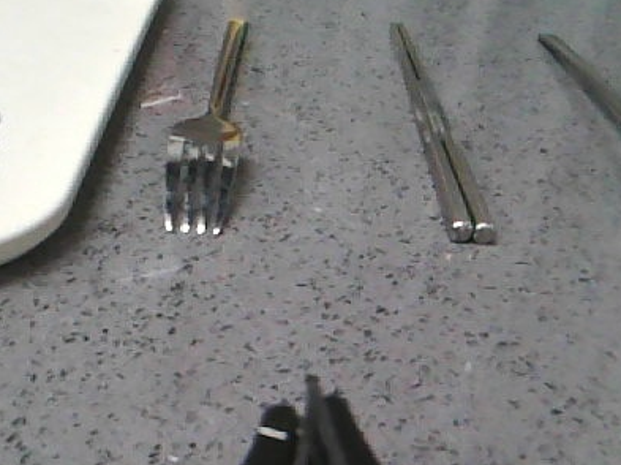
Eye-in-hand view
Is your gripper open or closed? My gripper looks closed, as the dark tips at the bottom of the view are together.
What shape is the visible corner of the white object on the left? The corner is rounded.
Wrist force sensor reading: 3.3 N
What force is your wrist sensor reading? My wrist force sensor reads 3.3 N.
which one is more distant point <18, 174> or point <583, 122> Point <583, 122>.
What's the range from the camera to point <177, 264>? ~22.3 centimetres.
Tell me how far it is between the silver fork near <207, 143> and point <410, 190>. ~7.1 centimetres.
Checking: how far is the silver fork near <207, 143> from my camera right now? ~25.4 centimetres.
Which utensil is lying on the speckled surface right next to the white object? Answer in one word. Fork
